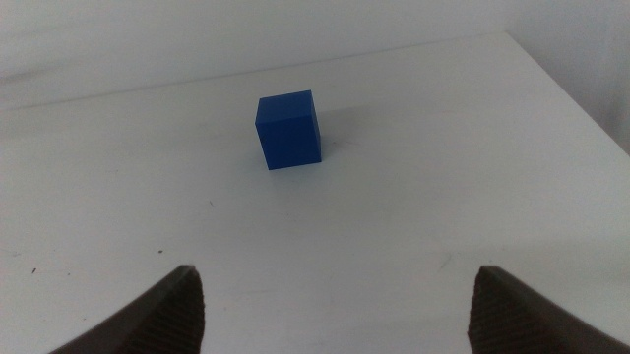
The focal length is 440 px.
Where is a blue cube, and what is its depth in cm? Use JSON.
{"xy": [287, 128], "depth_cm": 39.6}
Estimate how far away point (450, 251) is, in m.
0.30
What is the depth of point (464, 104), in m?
0.46
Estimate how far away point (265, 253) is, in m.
0.33
